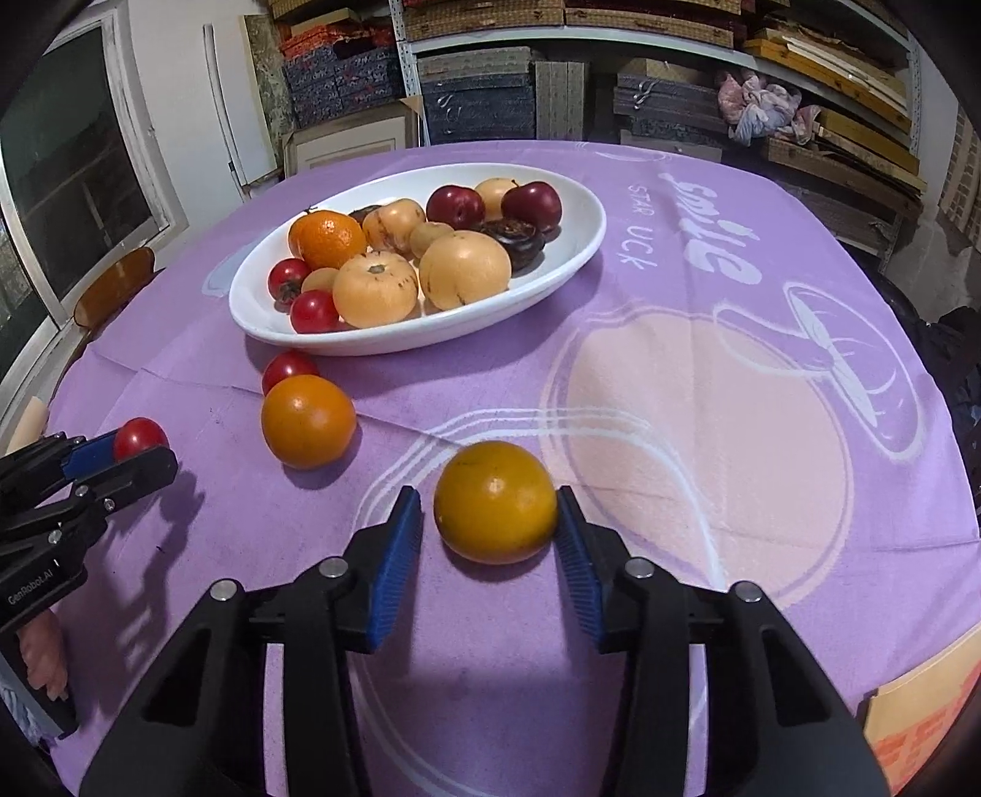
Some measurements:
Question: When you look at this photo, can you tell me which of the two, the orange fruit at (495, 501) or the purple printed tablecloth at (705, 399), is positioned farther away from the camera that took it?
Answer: The purple printed tablecloth.

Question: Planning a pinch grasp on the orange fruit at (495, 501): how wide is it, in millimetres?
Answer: 37 millimetres.

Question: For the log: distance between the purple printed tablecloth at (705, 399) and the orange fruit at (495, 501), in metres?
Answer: 0.11 metres.

